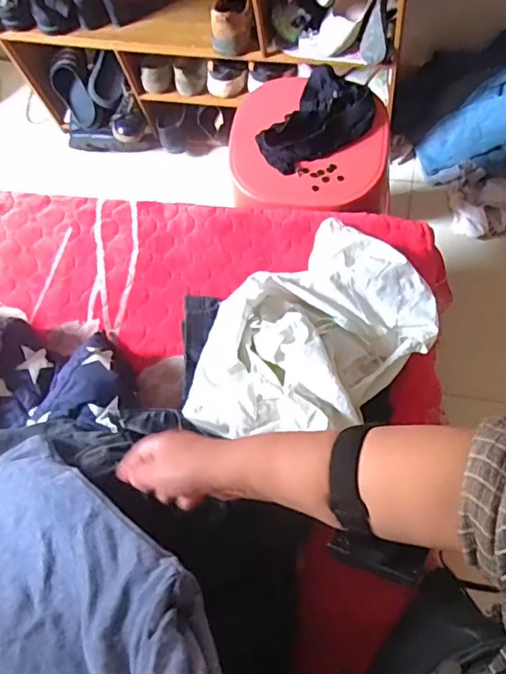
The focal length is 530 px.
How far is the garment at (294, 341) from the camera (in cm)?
76.8
